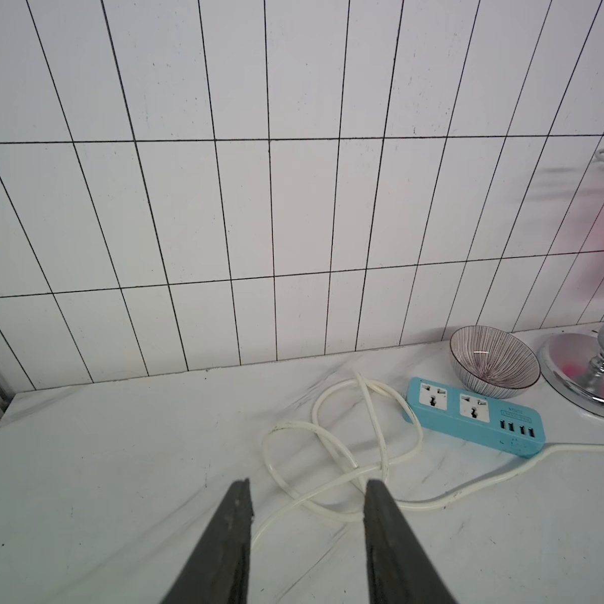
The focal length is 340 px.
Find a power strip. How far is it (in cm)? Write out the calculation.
Position in the image: (483, 420)
Edges: (469, 440), (482, 395)
Apparent span = √((482 − 469)² + (440 − 395)²) = 47 px
True span ≈ 5.5 cm
Depth = focal length × true span ÷ apparent span = 340 × 5.5 ÷ 47 = 39.8 cm
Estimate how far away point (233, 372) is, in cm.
48.7
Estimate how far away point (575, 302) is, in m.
0.581
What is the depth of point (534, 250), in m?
0.502
